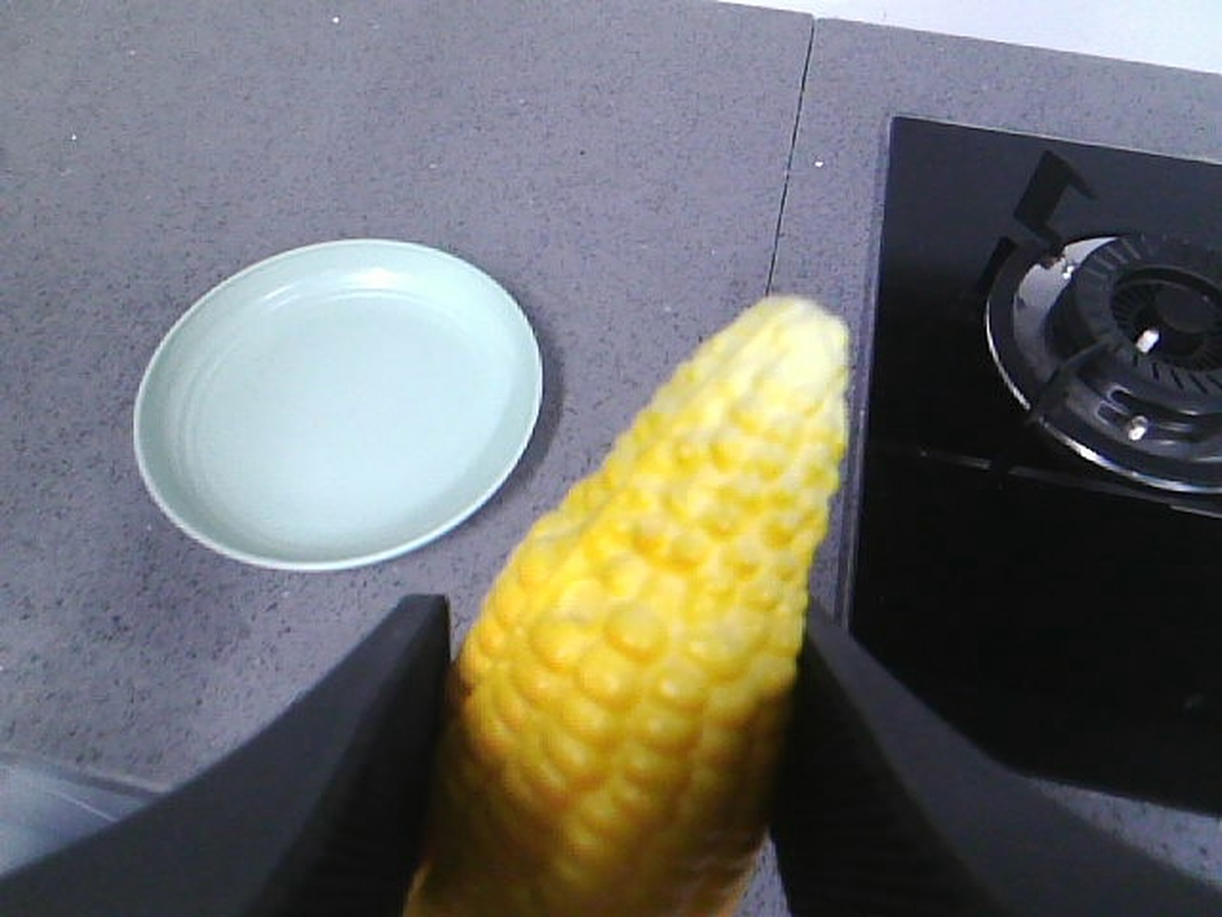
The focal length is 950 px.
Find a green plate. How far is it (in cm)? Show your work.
Position in the image: (340, 400)
Edge pixels: (134, 405), (541, 405)
Span in the image = 541 - 134 = 407 px
Physical span ≈ 19.7 cm
Distance = focal length * physical span / span in the image = 950 * 19.7 / 407 = 46.0 cm
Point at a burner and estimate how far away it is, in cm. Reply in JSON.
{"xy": [1129, 352], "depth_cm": 47.9}
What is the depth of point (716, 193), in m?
0.590
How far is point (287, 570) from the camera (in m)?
0.441
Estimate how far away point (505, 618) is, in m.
0.107
